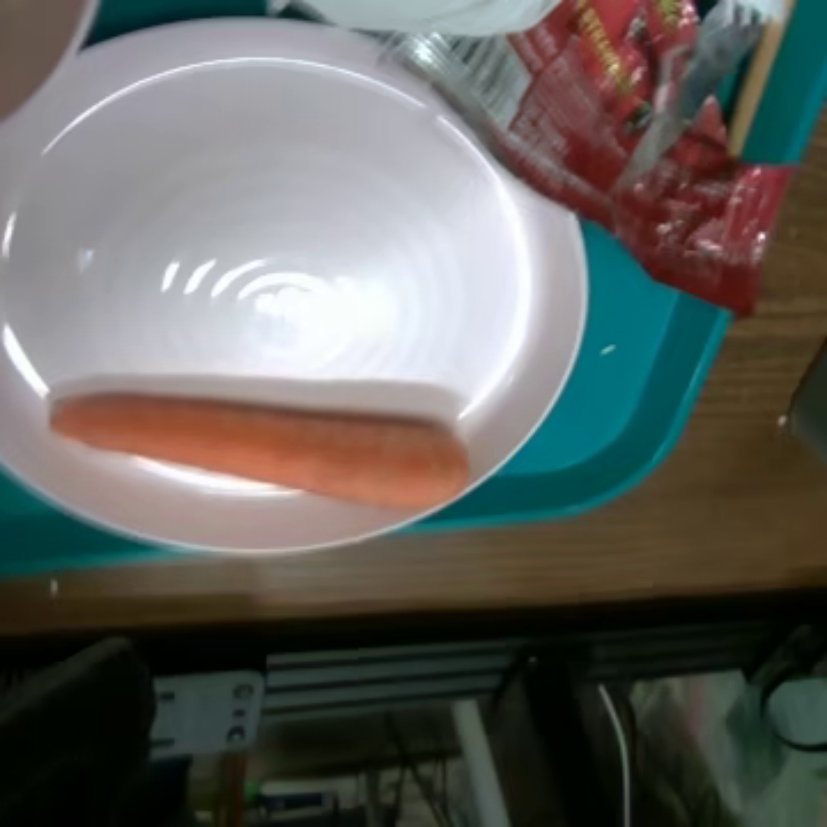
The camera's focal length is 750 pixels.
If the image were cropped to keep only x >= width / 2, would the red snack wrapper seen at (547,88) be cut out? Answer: No.
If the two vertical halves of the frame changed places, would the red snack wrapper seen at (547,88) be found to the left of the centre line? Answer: Yes.
